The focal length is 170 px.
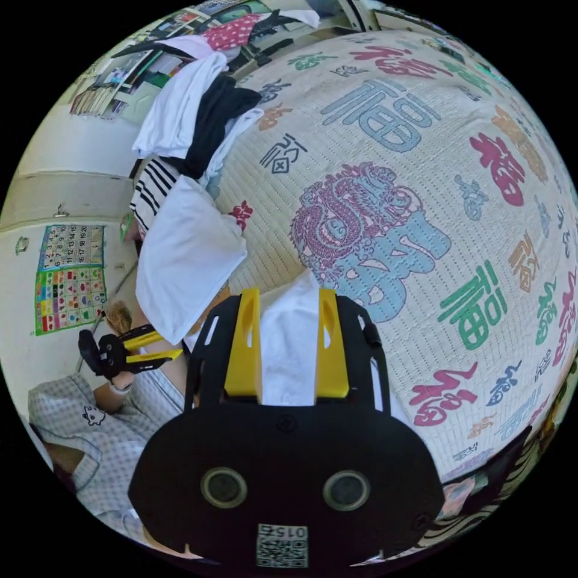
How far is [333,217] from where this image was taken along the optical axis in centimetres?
15.7

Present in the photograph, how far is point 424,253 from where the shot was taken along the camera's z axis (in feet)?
0.408

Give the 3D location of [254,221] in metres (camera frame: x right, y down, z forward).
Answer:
(-0.043, -0.089, 0.194)

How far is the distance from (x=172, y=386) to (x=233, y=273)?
0.327 metres

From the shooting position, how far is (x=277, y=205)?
0.586ft

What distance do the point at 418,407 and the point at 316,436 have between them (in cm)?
19.2

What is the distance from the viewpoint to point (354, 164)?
0.138 meters

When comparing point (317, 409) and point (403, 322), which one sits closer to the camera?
point (317, 409)

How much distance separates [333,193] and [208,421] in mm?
197

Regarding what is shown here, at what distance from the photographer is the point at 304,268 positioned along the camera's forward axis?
177 millimetres

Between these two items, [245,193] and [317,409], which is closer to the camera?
[317,409]

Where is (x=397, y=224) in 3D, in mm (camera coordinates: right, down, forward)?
(101, -66, 132)

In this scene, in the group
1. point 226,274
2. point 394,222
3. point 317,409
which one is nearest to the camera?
point 317,409

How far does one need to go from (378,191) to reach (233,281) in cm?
20.1

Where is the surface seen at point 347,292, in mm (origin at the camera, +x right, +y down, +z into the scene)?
(58, -1, 162)

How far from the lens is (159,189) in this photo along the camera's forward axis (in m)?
0.224

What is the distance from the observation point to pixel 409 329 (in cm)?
13.7

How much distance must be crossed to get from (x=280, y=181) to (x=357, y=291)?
0.495ft

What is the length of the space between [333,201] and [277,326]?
150mm

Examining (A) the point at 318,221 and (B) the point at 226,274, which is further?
(B) the point at 226,274

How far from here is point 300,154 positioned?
0.516 ft

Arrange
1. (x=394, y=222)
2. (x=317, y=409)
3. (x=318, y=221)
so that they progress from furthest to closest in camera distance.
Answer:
(x=318, y=221)
(x=394, y=222)
(x=317, y=409)

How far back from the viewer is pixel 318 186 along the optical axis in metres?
0.157
